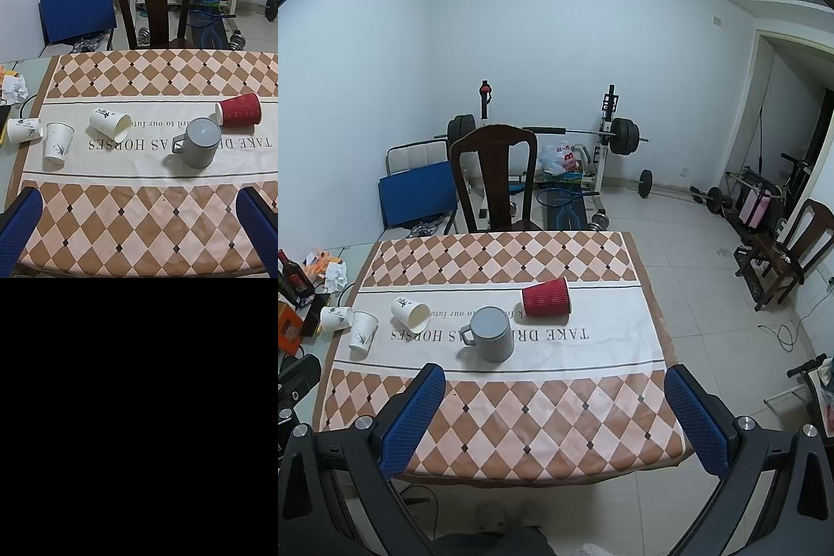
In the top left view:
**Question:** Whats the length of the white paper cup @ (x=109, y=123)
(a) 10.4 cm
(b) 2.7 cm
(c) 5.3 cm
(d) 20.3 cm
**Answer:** a

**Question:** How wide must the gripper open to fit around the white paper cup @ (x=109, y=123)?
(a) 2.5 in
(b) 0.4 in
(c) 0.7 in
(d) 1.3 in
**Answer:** a

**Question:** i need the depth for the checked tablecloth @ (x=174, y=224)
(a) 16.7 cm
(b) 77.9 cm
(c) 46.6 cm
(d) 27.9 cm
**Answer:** c

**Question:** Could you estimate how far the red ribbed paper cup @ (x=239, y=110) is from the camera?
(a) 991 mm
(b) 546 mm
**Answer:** b

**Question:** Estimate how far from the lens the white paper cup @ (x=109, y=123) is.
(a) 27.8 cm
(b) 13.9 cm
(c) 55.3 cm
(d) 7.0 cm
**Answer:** c

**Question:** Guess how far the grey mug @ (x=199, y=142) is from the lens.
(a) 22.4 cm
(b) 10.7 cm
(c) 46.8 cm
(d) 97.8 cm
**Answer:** c

